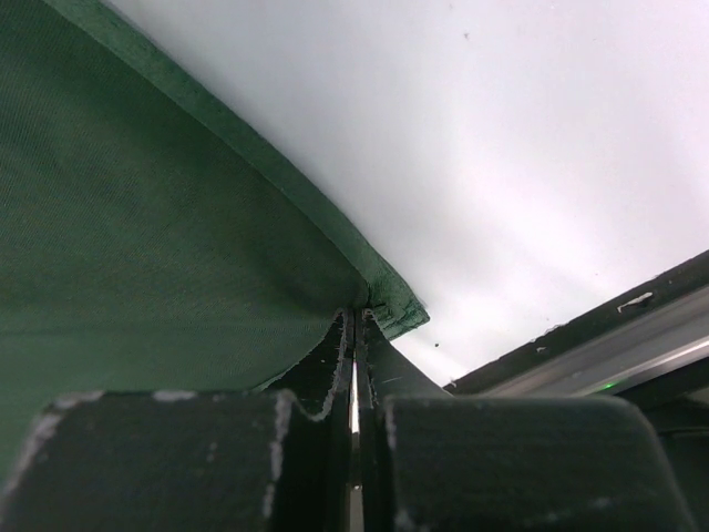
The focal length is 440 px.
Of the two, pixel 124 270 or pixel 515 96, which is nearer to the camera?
pixel 515 96

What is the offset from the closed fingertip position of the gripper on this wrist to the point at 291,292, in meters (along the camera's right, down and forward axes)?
(-0.025, -0.007, 0.016)

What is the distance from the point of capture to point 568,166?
13.4cm

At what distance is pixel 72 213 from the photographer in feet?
0.484

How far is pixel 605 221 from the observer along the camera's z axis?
146 mm

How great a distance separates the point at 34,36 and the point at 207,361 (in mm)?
128

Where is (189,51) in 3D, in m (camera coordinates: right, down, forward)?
(-0.046, -0.058, 0.118)

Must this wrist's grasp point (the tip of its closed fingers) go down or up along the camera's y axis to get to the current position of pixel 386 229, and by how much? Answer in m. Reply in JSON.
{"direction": "up", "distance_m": 0.029}

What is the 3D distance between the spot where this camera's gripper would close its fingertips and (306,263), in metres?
0.027

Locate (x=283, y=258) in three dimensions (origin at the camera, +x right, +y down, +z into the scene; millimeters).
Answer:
(-28, -3, 158)

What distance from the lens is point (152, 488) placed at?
31 millimetres

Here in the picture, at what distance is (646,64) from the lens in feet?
0.378

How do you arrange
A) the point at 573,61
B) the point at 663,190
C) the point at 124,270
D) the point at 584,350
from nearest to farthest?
the point at 573,61, the point at 663,190, the point at 124,270, the point at 584,350

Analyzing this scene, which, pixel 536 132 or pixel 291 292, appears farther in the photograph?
pixel 291 292

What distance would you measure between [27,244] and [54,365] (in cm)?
6.5

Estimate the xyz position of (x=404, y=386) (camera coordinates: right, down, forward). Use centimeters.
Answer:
(0.9, 2.3, 8.4)

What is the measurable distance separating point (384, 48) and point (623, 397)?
0.170 m

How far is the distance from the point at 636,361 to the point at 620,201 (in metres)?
0.085

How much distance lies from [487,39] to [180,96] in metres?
0.087

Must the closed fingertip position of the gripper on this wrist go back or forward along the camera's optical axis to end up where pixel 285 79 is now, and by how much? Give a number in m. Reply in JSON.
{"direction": "back", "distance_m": 0.028}

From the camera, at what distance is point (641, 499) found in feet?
0.099

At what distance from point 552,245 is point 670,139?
4.6 cm

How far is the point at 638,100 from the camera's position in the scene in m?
0.121

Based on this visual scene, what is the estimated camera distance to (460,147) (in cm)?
13.2

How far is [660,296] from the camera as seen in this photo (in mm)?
171

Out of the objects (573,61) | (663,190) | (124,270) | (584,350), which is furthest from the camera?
(584,350)

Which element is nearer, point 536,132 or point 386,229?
point 536,132
